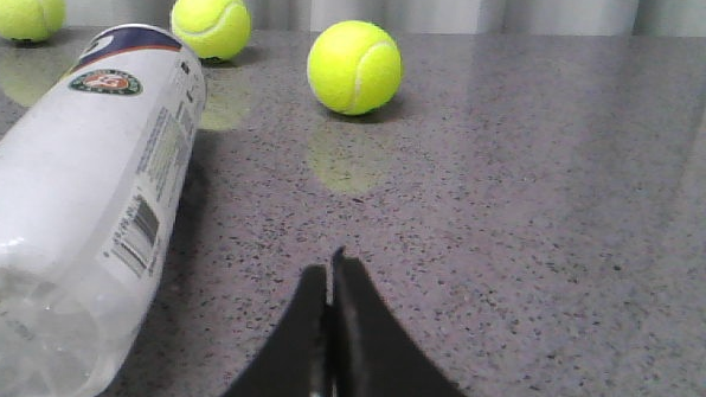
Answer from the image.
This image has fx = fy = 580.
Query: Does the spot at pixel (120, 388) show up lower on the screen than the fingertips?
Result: Yes.
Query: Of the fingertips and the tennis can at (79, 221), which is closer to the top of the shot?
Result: The tennis can at (79, 221) is nearer the top of the shot than the fingertips.
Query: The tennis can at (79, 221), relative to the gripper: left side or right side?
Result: The tennis can at (79, 221)? left.
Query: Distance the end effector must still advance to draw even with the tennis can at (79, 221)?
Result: I'd say 59 mm.
